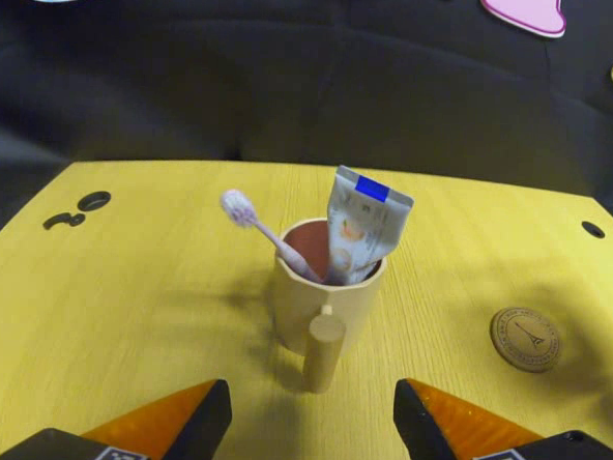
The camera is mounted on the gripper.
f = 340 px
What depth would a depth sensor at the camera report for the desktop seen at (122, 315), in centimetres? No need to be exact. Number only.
27
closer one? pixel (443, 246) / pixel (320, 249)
pixel (320, 249)
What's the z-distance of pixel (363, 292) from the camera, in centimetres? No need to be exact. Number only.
20
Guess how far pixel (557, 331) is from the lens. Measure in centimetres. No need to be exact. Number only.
27
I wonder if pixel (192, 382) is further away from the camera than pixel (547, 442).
yep
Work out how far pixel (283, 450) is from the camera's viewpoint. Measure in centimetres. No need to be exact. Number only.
18
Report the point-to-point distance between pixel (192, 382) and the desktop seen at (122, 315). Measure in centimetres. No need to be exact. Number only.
10
